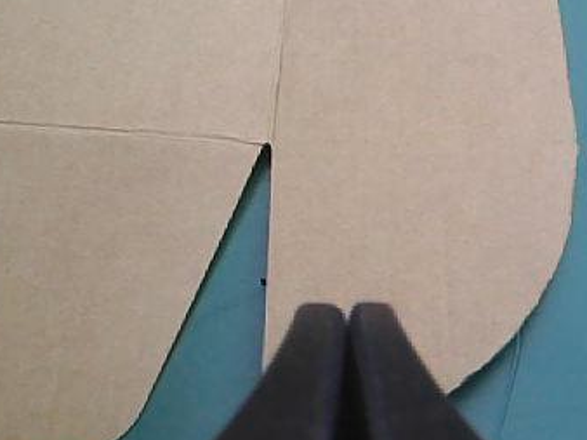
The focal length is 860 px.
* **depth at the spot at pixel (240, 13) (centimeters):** 28.2
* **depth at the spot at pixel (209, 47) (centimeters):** 27.7
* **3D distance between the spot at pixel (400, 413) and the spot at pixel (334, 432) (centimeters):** 0.7
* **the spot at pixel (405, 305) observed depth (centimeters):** 23.9
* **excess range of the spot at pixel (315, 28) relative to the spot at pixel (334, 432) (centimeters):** 18.9
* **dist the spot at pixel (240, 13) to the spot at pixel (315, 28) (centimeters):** 2.6
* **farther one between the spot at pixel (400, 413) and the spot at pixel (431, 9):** spot at pixel (431, 9)
